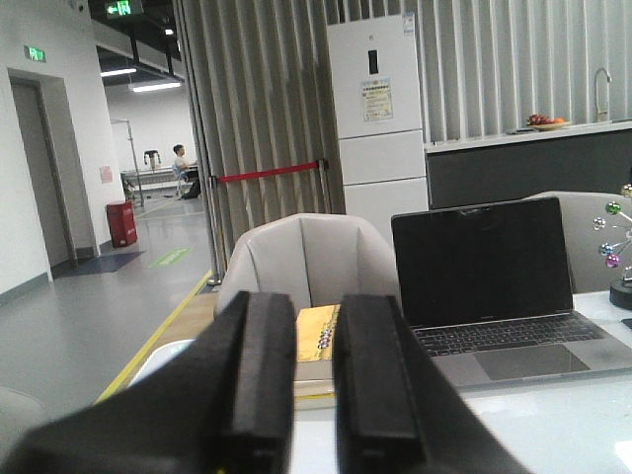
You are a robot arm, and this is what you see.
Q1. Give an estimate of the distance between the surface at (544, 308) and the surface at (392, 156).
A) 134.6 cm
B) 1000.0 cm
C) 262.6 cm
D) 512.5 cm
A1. C) 262.6 cm

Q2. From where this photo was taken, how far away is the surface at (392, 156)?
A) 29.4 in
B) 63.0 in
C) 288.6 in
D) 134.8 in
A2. D) 134.8 in

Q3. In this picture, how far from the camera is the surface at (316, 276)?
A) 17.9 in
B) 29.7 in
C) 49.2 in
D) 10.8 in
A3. C) 49.2 in

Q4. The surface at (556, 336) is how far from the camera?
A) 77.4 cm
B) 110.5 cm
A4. A) 77.4 cm

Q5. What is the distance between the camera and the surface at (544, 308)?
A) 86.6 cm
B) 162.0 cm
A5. A) 86.6 cm

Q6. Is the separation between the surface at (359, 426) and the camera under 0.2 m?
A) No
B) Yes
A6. B) Yes

